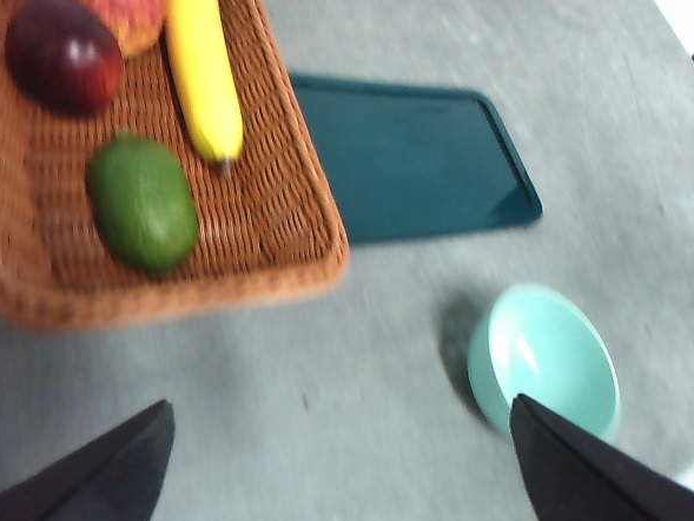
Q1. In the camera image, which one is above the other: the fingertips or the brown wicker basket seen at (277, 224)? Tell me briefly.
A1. In the camera image, the brown wicker basket seen at (277, 224) is above the fingertips.

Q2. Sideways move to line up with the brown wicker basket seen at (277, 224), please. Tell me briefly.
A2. 4.7 centimetres left or so.

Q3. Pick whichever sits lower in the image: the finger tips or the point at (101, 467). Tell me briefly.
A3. In the image, the point at (101, 467) appears lower than the finger tips.

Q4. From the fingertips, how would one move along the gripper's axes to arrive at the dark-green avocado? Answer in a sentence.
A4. 10.9 centimetres left, 1.1 centimetres up and 17.8 centimetres forward to get there.

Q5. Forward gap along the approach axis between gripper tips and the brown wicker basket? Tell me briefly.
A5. 24.8 centimetres along the approach axis.

